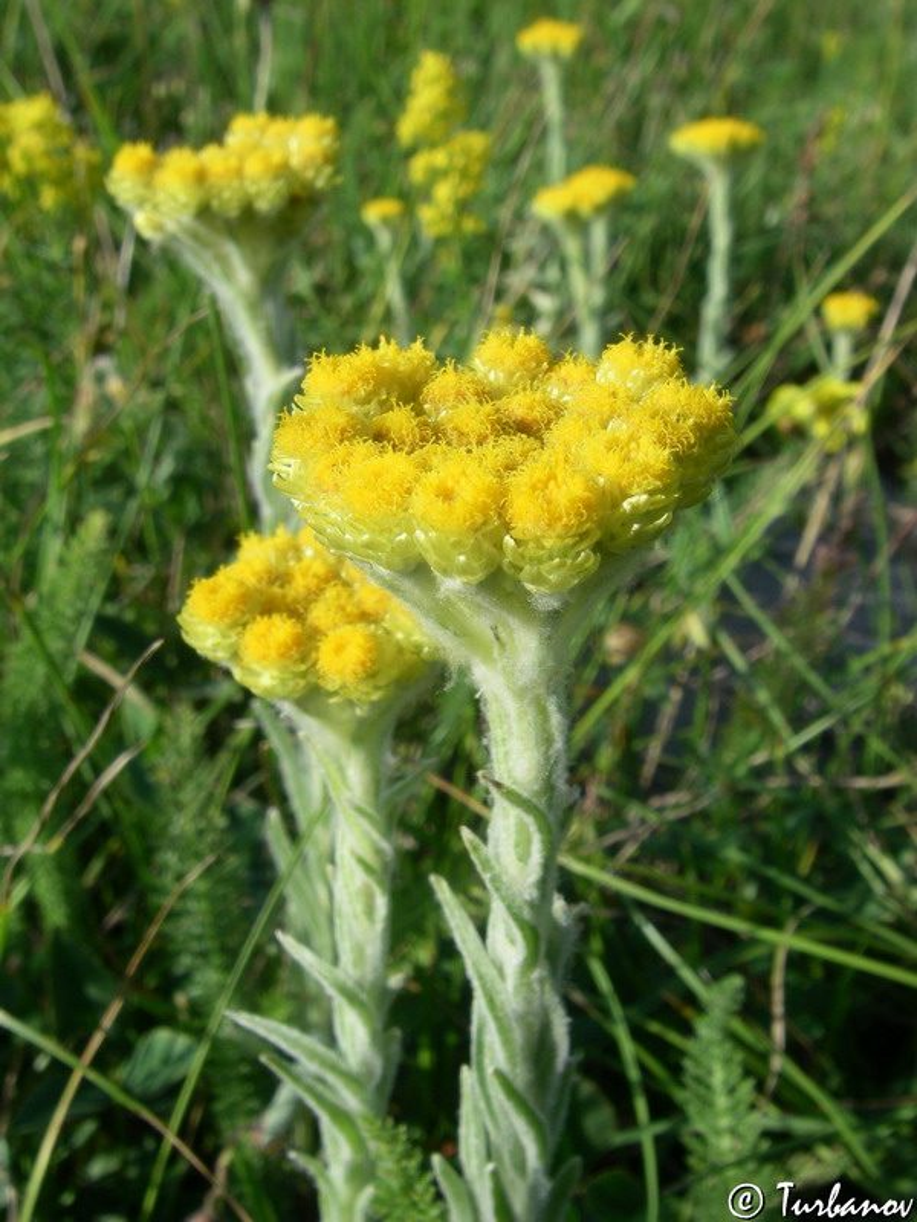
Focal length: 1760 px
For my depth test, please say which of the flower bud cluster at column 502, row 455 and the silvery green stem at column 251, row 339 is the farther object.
The silvery green stem

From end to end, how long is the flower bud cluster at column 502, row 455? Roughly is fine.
0.04 m

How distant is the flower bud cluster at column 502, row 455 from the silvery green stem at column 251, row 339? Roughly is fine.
0.08 m

